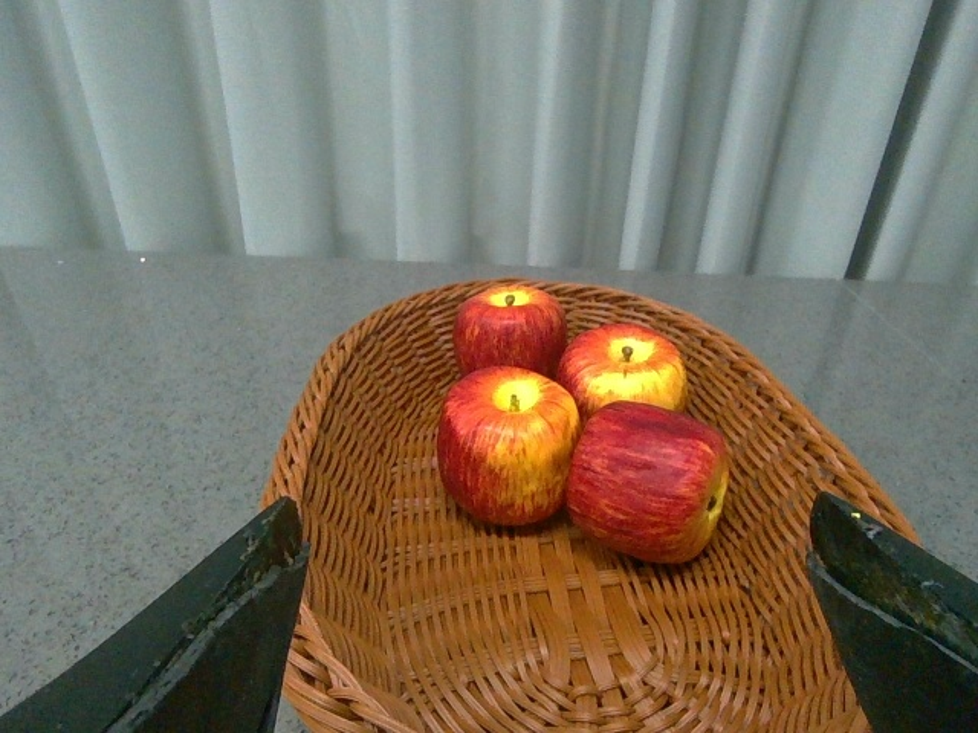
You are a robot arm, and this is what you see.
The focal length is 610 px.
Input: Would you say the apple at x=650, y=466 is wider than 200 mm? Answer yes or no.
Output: no
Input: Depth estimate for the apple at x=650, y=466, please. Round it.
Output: The camera is 24 cm from the apple at x=650, y=466.
